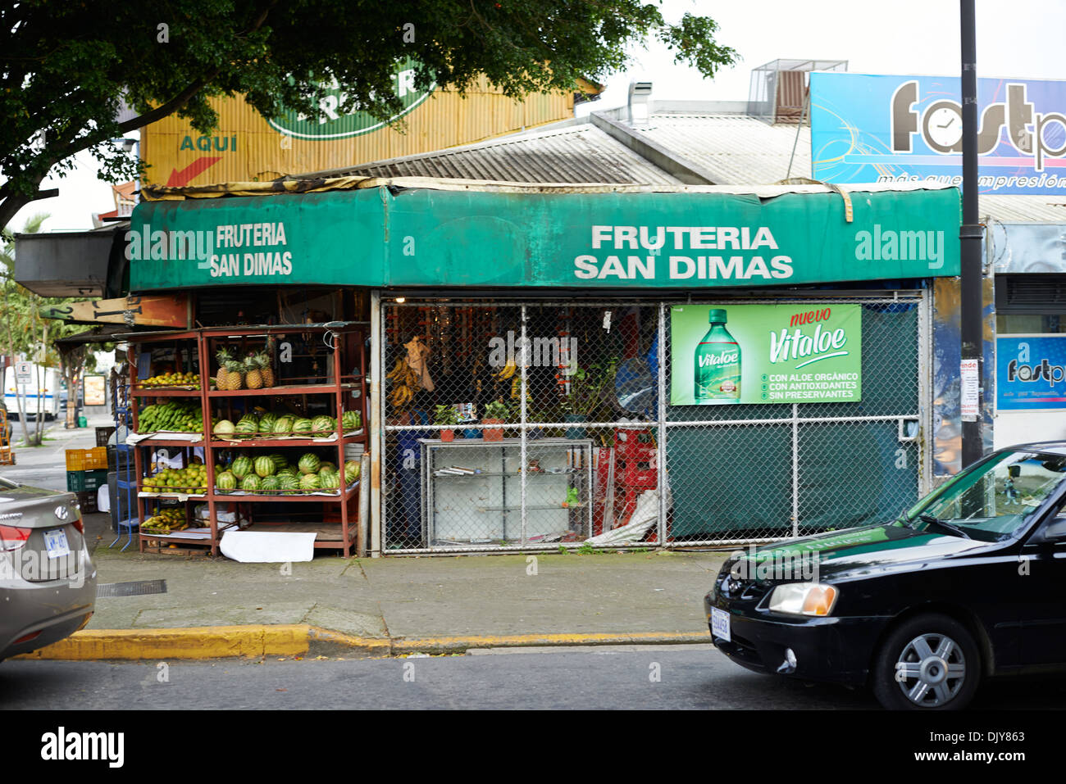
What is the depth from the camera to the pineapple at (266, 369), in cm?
1025.0
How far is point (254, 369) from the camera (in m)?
10.14
